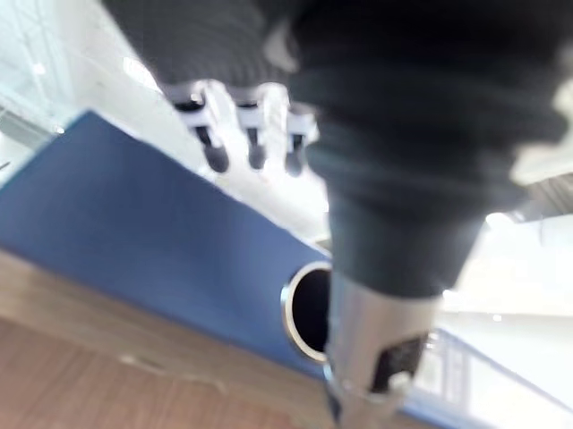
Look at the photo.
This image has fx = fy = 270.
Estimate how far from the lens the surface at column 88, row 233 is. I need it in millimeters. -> Roughly 67 millimeters.
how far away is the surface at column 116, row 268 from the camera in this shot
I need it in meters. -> Approximately 0.070 meters.
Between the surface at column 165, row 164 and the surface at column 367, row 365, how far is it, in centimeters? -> Around 8.3 centimeters, point to point.
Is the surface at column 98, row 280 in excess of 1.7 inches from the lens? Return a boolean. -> True
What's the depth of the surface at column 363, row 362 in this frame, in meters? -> The camera is 0.077 meters from the surface at column 363, row 362.
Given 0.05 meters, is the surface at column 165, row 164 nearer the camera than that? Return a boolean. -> False
